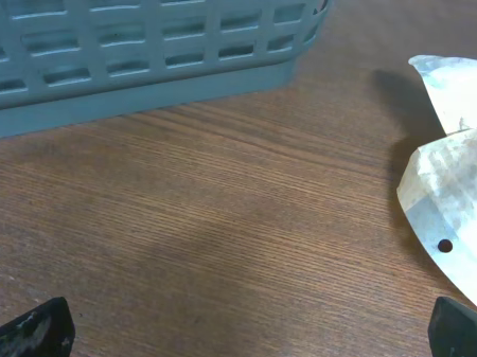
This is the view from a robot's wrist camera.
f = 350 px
Q: Lateral offset direction of the basket at (35, 65) relative to the TCP: left or right?
A: left
Q: Quick check: fingertips to the basket at (35, 65), along the approach axis, how far in m?
A: 0.140 m
